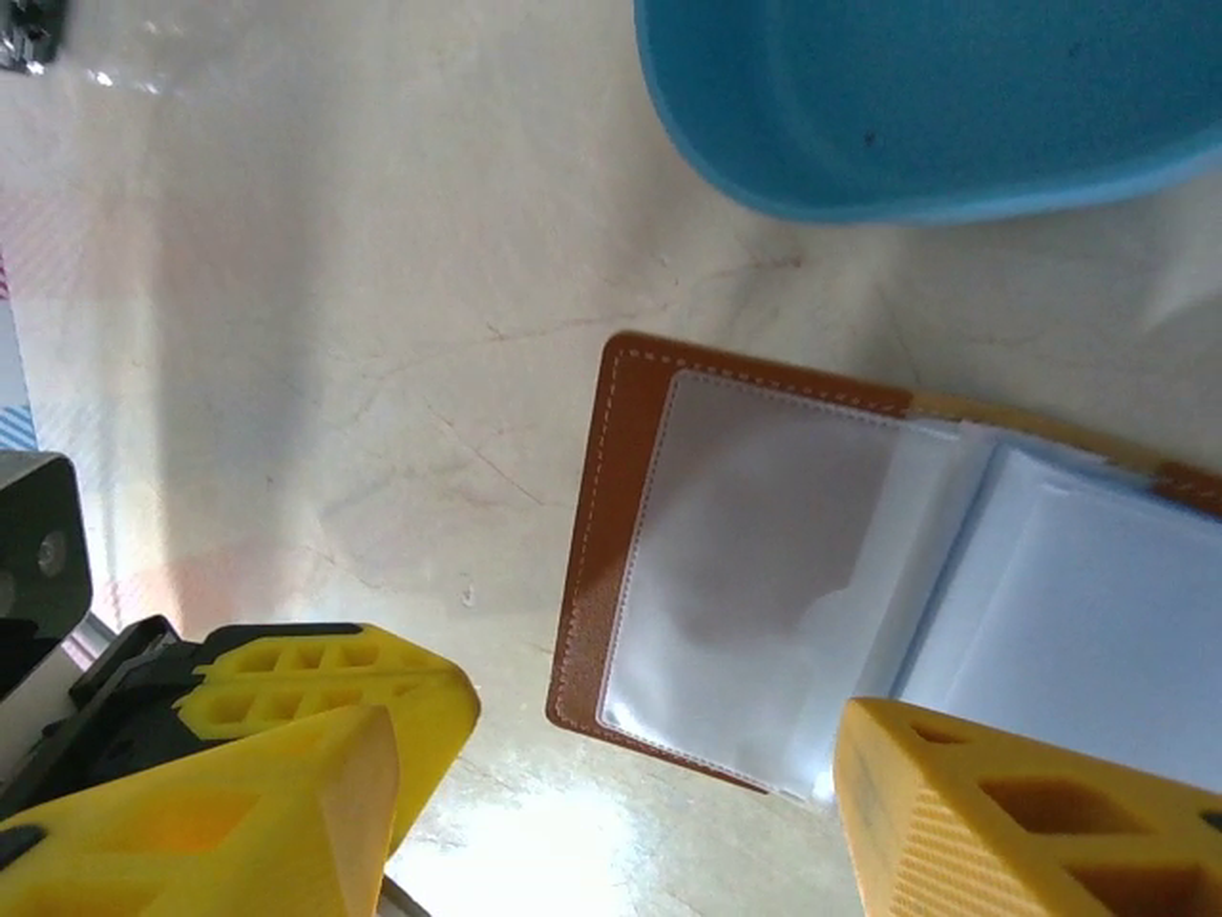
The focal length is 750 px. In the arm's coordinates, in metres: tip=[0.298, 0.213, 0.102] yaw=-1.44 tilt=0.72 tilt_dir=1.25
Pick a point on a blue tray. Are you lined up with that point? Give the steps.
Blue tray: at (821, 109)
Where the gripper would land if lowered vertically: (837, 586)
Error right in the picture ≈ -0.010 m
Error up in the picture ≈ 0.093 m
Picture right, in the arm's axes = (cos(yaw), sin(yaw)) = (cos(-1.44), sin(-1.44)) = (0.130, -0.991)
Picture up, in the arm's axes = (-sin(yaw), cos(yaw)) = (0.991, 0.130)
Move = error right × picture right + error up × picture up = -0.010 × (0.130, -0.991) + 0.093 × (0.991, 0.130) = (0.091, 0.022) m
Target = tip + move = (0.298, 0.213) + (0.091, 0.022) = (0.389, 0.235) m
Distance to move = √(0.091² + 0.022²) = 0.094 m
Lined up (within 0.02 m)? 0.094 ≥ 0.02, so no
